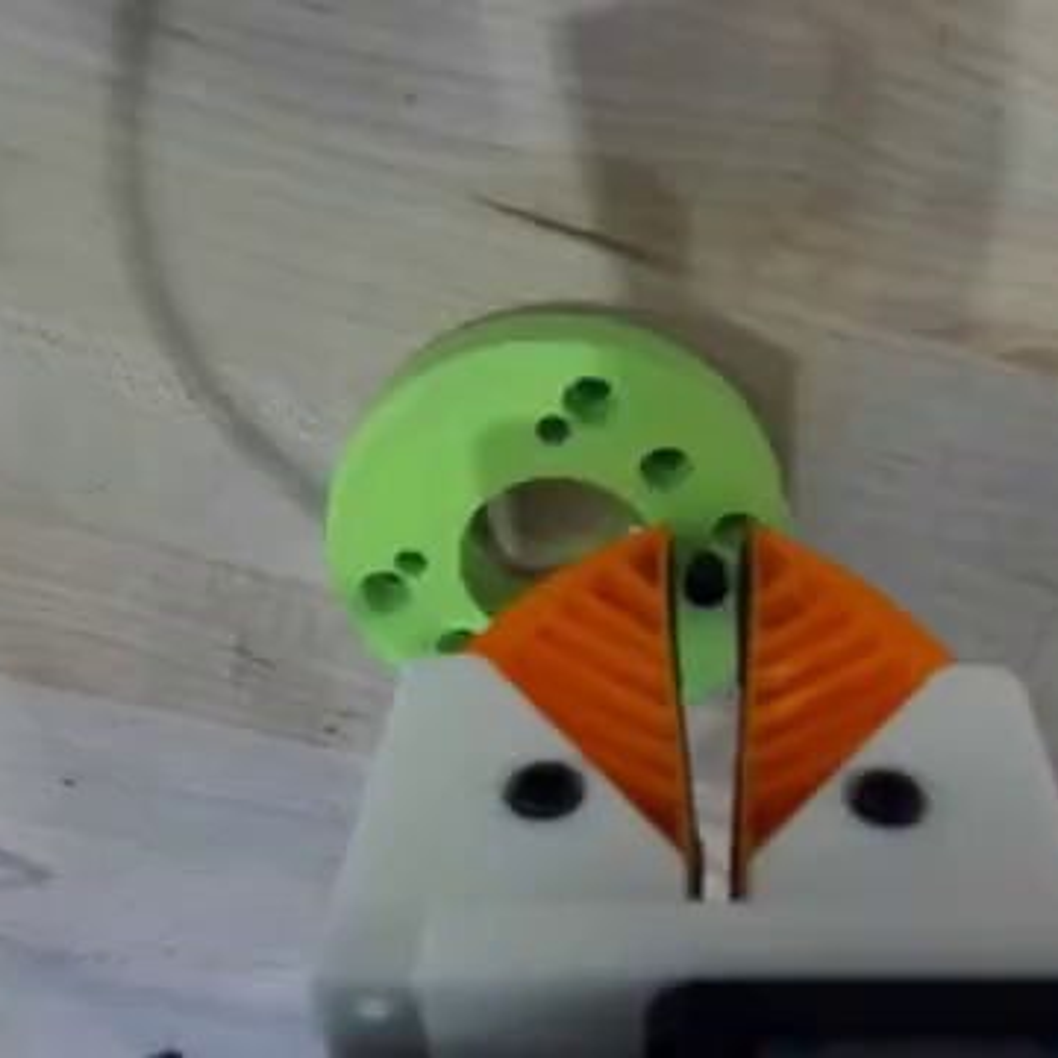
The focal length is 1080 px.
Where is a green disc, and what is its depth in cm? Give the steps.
Pixel: (548, 401)
Edge pixels: (338, 471), (782, 521)
Apparent size = √((782 - 338)² + (521 - 471)²) = 447 px
Physical size ≈ 8.2 cm
Distance from the camera = focal length × physical size / apparent size = 1080 × 8.2 / 447 = 19.8 cm
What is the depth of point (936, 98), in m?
0.184
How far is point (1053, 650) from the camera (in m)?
0.245
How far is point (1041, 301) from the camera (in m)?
0.203
